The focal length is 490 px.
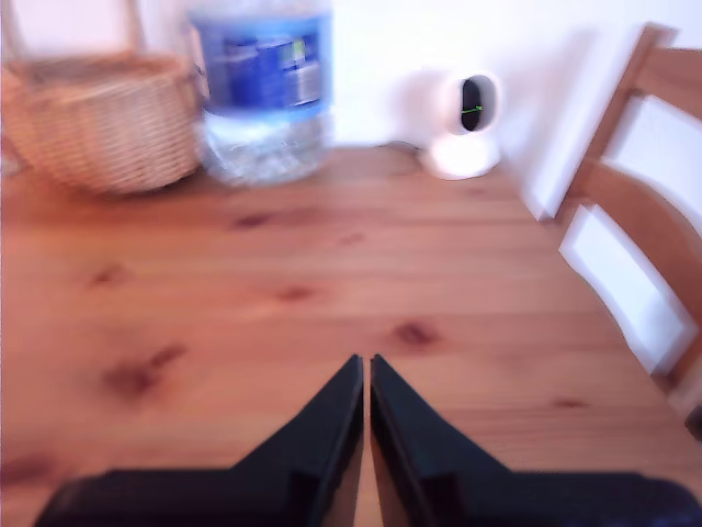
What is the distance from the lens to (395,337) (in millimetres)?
361

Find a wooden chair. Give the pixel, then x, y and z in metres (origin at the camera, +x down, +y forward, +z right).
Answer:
(636, 198), at (-0.067, 0.492, 0.275)

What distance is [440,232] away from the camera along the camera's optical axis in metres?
0.49

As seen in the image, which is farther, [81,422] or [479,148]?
[479,148]

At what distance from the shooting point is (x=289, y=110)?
1.710 ft

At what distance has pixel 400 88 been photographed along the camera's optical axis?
2.061 ft

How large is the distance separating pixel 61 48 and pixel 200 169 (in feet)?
0.73

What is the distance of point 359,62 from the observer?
61.0cm

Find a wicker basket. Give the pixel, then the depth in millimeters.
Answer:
(104, 116), 475 millimeters

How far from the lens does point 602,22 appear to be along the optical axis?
0.58 meters

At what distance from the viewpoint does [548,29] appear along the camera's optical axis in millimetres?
588

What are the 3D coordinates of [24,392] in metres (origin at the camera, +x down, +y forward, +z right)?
(0.081, 0.318, -0.213)

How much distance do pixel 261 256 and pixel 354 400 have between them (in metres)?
0.36

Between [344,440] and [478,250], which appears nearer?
[344,440]

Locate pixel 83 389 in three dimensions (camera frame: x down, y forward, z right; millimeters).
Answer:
(79, 320, -176)

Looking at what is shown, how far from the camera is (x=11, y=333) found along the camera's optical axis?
363mm

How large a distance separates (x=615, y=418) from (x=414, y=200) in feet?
1.02

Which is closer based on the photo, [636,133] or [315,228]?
[315,228]

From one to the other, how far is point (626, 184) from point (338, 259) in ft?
1.01
